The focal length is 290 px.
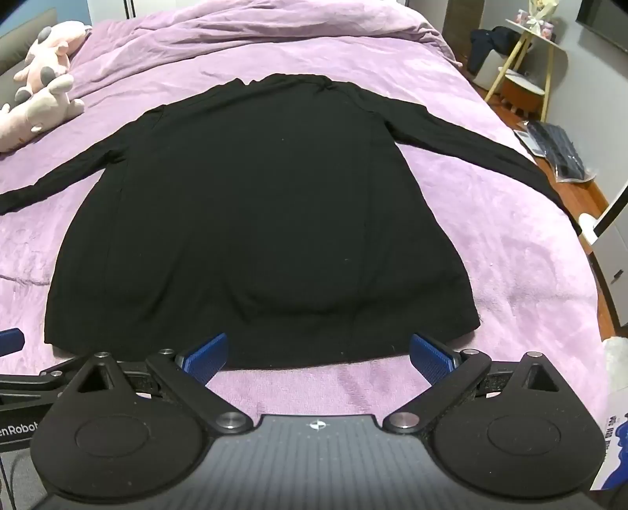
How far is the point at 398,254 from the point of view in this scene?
259 mm

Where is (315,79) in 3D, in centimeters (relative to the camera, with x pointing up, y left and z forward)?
(34.8, 0.3, 46.7)

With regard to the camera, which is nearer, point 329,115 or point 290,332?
point 290,332

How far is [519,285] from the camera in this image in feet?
0.822

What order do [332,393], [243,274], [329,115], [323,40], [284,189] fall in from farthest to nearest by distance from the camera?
[323,40]
[329,115]
[284,189]
[243,274]
[332,393]

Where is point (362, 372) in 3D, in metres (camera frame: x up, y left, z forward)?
(-0.086, -0.036, 0.222)

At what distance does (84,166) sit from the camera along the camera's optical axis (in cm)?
36.0

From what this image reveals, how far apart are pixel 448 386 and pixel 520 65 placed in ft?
8.106

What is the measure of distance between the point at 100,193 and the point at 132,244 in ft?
0.446

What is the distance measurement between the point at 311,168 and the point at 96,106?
0.720m

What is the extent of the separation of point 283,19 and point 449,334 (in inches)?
38.18

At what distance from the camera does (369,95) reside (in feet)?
1.461

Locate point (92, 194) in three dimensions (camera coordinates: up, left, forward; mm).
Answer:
(100, 319, 316)

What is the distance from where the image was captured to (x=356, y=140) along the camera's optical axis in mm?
362

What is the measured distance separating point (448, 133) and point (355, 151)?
0.551 feet

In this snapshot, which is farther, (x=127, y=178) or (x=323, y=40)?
(x=323, y=40)

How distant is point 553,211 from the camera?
0.309 metres

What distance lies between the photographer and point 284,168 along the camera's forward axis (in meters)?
0.332

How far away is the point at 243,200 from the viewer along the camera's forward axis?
0.303 m

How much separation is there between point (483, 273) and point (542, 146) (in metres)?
1.720

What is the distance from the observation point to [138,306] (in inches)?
9.44

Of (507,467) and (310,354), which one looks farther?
(310,354)

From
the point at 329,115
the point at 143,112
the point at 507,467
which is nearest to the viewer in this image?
the point at 507,467
